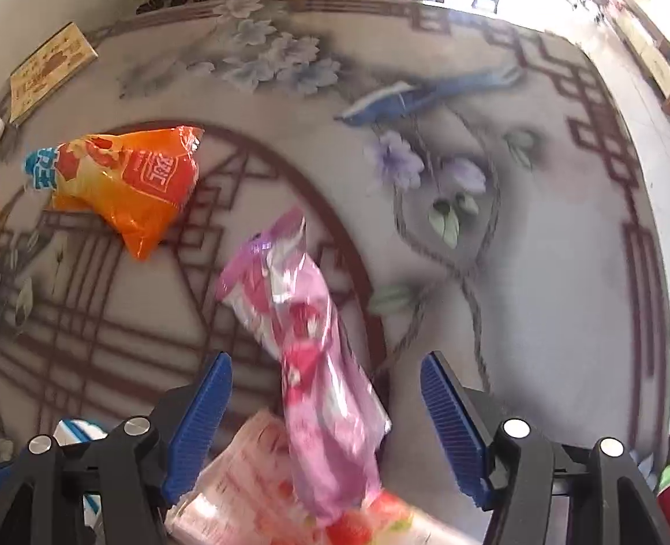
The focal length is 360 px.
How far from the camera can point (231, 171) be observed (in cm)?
24.2

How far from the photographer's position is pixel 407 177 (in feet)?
0.77

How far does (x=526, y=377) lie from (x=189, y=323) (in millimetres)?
208

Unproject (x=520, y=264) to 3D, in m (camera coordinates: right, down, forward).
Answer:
(0.121, -0.005, 0.210)

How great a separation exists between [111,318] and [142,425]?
173 millimetres

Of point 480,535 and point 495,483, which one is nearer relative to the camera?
point 495,483

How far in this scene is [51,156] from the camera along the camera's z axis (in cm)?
17.5

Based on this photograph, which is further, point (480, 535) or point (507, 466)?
point (480, 535)

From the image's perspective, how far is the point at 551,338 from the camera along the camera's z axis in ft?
0.63

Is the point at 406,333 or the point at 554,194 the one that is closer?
the point at 406,333

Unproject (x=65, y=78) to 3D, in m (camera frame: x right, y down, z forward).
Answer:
(-0.356, -0.257, 0.315)

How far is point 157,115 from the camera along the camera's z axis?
27.2 centimetres

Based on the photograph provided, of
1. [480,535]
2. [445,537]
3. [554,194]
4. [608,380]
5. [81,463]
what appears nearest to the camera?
[81,463]

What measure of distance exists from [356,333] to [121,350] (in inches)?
6.02

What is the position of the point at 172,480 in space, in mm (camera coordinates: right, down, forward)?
(-35, 46, 63)

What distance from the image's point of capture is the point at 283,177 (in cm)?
23.8

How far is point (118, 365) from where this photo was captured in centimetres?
19.6

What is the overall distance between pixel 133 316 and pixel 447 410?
0.659 feet

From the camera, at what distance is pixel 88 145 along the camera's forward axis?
18.5 cm

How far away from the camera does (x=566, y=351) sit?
188mm

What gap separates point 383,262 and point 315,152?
0.10 m

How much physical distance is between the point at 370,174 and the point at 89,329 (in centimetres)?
22.6

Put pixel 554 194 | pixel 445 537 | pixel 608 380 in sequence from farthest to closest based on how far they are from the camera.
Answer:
1. pixel 554 194
2. pixel 608 380
3. pixel 445 537
